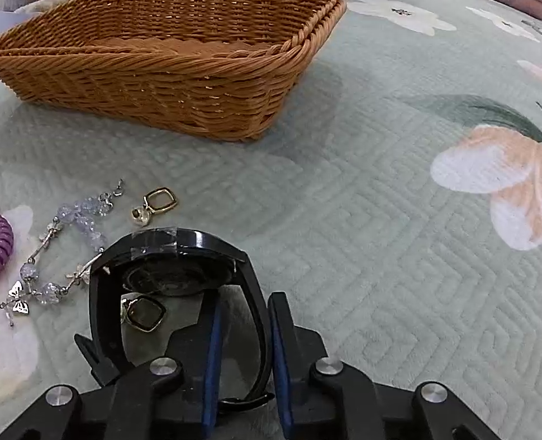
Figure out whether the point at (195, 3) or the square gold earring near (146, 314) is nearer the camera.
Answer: the square gold earring near (146, 314)
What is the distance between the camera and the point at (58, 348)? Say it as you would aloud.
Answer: twelve centimetres
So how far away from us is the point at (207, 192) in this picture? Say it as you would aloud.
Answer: seventeen centimetres
